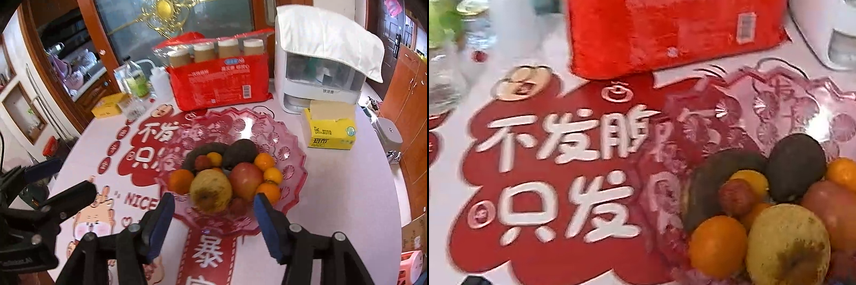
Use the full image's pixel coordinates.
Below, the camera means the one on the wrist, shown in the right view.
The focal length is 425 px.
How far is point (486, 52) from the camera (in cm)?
54.4
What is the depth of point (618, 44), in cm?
46.0
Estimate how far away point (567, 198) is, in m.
0.401
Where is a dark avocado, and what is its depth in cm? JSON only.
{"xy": [795, 157], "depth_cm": 36.2}
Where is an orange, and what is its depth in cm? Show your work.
Position in the image: (717, 243)
Edges: (717, 216), (717, 280)
Apparent size = 280 - 216 = 64 px
Physical size ≈ 4.6 cm
Depth = focal length × physical size / apparent size = 425 × 4.6 / 64 = 30.5 cm
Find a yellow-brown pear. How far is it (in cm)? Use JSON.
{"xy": [790, 249], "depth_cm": 27.4}
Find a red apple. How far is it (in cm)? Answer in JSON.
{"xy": [835, 212], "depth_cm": 32.0}
